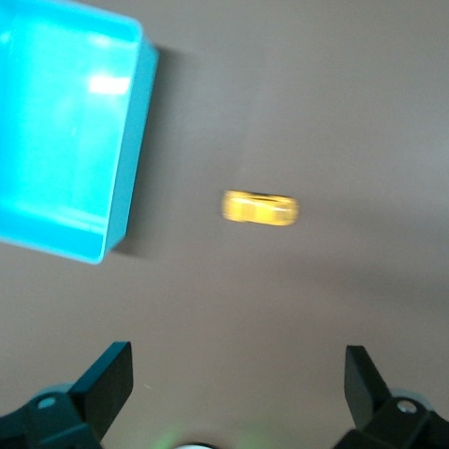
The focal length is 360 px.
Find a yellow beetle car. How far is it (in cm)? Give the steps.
Pixel: (241, 206)
Opposite edges: (222, 204), (298, 213)
Span in pixels = √((298 - 222)² + (213 - 204)²) = 77 px
Actual span ≈ 12.4 cm
Distance from the camera = focal length × actual span / span in pixels = 360 × 12.4 / 77 = 58.0 cm
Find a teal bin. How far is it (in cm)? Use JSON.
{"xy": [58, 74], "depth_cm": 55.4}
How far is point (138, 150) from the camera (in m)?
0.568
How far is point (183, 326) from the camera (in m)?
0.638
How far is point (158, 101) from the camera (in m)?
0.557
